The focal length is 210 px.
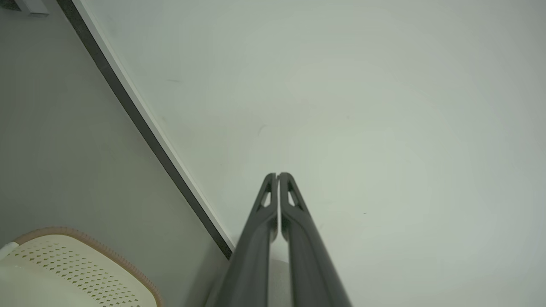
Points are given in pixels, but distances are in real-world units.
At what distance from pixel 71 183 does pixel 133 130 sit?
232 mm

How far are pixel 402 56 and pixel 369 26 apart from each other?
4.24 inches

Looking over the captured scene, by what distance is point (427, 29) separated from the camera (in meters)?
0.445

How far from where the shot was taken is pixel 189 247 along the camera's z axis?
70.0 centimetres

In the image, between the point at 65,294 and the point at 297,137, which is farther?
the point at 297,137

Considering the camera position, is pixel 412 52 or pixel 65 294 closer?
pixel 65 294

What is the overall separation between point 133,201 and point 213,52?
44.7 centimetres

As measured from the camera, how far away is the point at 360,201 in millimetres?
682

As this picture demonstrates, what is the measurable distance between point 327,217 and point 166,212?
536mm

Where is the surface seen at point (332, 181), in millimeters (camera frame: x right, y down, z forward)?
(190, 57, 659)

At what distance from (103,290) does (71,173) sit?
25.3 cm

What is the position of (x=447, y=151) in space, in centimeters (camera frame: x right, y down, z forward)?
(49.3, -3.6, 56.9)

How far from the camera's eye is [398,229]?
720 millimetres

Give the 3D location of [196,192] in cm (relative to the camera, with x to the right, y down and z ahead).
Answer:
(-26.8, 9.9, 72.5)

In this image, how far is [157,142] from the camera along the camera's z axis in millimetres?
649

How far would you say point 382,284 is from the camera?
34.07 inches

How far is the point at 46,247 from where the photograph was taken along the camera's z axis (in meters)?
0.280

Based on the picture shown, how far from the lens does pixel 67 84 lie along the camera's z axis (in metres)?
0.459

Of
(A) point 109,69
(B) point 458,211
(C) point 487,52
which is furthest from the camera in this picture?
(B) point 458,211

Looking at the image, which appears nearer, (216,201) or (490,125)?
(490,125)

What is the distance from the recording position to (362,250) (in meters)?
0.785

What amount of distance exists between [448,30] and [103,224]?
902 mm

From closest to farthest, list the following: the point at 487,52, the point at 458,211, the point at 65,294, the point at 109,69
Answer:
the point at 65,294 → the point at 487,52 → the point at 109,69 → the point at 458,211
